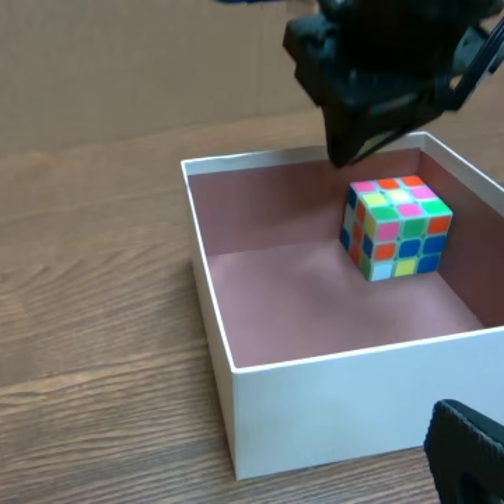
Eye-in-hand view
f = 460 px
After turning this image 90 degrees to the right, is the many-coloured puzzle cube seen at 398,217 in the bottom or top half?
bottom

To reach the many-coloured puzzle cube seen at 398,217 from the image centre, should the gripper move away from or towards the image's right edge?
towards

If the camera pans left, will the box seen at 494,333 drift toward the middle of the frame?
no

